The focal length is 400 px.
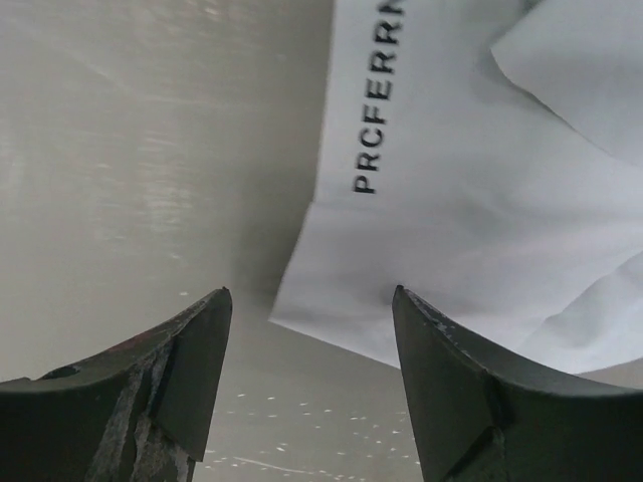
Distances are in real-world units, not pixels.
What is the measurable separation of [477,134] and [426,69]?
28mm

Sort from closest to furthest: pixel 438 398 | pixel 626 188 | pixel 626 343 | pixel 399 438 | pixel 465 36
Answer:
pixel 438 398 < pixel 465 36 < pixel 626 188 < pixel 626 343 < pixel 399 438

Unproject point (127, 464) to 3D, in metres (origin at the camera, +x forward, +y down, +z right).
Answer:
(0.069, 0.039, -0.034)

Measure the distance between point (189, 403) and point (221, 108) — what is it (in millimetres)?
89

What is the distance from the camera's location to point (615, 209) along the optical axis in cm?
14.7

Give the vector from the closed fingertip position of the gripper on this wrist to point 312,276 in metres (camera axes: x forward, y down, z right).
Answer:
(0.008, -0.007, 0.000)

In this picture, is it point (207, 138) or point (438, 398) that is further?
point (207, 138)

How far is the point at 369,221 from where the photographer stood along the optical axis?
0.482 feet

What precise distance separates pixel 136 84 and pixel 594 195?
6.47 inches

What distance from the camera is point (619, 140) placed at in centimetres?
13.5

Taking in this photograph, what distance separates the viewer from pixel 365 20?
0.383ft

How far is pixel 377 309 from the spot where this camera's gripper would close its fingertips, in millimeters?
32

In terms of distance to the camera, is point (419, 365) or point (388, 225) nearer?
point (419, 365)

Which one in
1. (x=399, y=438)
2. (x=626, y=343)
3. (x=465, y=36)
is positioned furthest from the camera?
(x=399, y=438)

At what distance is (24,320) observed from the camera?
0.537 ft

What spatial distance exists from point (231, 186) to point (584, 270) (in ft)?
0.472

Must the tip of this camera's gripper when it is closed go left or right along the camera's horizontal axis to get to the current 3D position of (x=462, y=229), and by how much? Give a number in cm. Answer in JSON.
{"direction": "right", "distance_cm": 5.7}

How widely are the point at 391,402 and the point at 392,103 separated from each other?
13.8cm

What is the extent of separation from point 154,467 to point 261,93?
4.15 inches

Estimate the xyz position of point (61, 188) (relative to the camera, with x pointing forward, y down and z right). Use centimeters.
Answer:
(13.8, -2.0, -9.2)

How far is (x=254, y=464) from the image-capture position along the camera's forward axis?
21.0 centimetres

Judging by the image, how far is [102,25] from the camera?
11.6 cm

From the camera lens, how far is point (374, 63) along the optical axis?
0.122 m

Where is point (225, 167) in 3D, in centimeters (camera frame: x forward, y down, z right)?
(13.6, -2.7, -3.3)

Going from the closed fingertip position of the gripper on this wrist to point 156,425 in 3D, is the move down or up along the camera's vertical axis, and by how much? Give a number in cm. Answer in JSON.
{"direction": "down", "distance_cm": 1.7}

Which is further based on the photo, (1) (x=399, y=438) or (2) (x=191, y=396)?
(1) (x=399, y=438)

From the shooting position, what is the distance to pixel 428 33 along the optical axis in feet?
0.389
